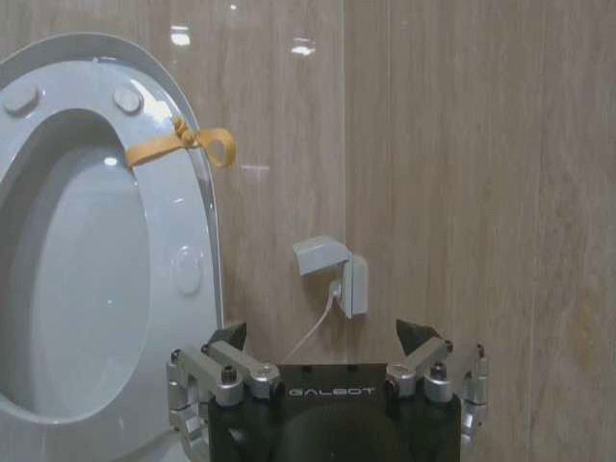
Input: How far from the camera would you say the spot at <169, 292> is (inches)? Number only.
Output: 15.2
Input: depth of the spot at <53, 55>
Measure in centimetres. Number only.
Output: 47.1
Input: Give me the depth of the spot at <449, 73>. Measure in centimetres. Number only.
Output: 47.0
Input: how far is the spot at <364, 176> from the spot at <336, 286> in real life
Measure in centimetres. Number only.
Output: 22.0
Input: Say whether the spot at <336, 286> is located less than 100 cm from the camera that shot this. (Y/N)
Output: Y
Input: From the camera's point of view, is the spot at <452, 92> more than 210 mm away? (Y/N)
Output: Y
